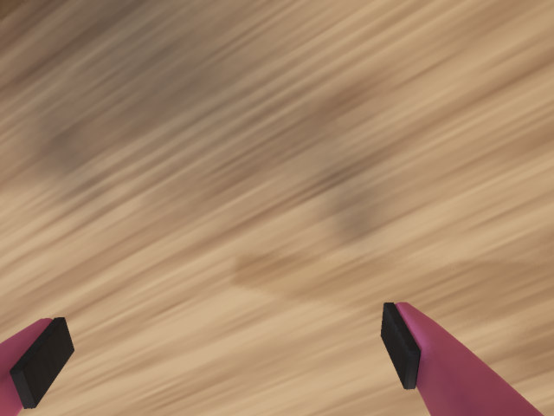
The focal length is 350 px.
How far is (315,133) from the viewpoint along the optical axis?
0.09 metres

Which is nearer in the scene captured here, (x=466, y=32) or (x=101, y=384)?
(x=466, y=32)

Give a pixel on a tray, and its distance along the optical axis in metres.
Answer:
(275, 197), 0.097 metres

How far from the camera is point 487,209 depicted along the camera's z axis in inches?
3.53

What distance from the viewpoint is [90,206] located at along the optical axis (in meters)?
0.10

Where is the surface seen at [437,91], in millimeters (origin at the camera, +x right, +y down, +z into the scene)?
(40, -29, 87)

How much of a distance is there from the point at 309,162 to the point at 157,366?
0.08m

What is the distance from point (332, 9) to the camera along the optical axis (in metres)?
0.09

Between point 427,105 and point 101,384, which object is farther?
point 101,384

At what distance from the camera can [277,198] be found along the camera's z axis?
9.7 cm

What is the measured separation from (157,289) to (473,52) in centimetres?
10.6

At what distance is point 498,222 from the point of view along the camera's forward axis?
9.0 cm

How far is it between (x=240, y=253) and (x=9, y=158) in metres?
0.07

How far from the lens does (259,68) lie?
0.300 ft

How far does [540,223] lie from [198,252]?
0.09 metres

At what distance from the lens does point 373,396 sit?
0.336 ft

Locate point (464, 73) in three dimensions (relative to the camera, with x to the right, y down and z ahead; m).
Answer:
(0.045, -0.033, 0.085)
